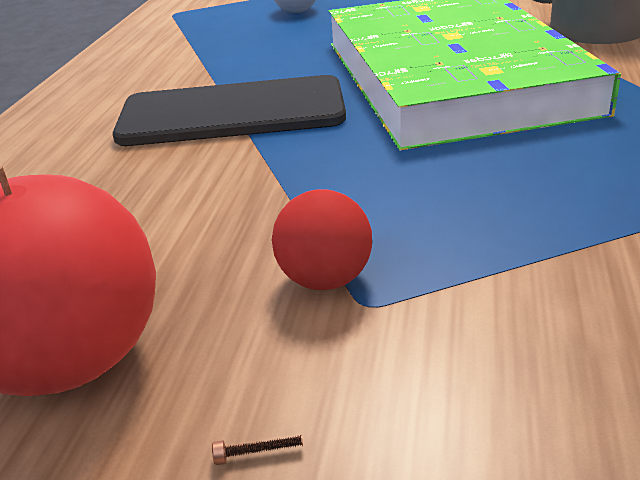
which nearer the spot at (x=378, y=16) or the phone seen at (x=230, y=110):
phone seen at (x=230, y=110)
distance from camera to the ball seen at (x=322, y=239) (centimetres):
29
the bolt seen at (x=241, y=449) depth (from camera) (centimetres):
24
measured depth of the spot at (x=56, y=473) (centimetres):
24
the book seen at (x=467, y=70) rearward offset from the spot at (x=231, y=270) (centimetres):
10
